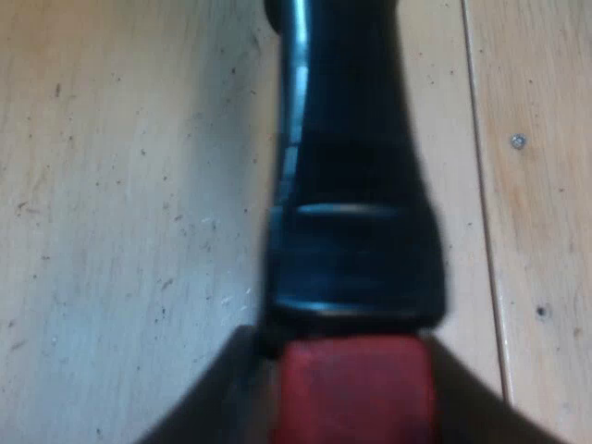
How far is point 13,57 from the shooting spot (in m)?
0.24

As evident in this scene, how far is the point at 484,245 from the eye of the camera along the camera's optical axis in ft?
0.72

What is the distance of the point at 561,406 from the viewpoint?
200 millimetres

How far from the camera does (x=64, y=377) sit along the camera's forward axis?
0.20 m

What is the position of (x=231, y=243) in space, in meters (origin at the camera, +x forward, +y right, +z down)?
(0.216, -0.028, 0.003)

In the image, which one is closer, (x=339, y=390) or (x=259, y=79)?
(x=339, y=390)

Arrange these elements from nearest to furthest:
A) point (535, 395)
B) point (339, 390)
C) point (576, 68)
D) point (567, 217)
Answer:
point (339, 390) < point (535, 395) < point (567, 217) < point (576, 68)

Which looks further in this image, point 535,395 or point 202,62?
point 202,62

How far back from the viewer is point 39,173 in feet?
0.73

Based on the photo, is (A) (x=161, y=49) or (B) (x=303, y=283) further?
(A) (x=161, y=49)

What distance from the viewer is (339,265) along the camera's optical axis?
88 mm

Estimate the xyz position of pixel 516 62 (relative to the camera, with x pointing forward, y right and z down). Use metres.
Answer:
(0.245, 0.092, -0.075)

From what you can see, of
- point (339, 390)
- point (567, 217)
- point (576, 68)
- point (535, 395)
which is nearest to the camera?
point (339, 390)

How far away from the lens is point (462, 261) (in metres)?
0.22

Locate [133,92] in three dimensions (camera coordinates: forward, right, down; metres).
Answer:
(0.236, -0.071, -0.060)

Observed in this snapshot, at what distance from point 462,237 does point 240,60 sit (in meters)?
0.12

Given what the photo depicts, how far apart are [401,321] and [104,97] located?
0.631ft

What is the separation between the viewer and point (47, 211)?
0.717 ft

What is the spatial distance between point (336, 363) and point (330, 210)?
25 millimetres

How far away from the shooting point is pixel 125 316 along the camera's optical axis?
20.6 centimetres

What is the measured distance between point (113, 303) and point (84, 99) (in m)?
0.09

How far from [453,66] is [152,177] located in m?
0.14

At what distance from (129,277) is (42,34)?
118mm
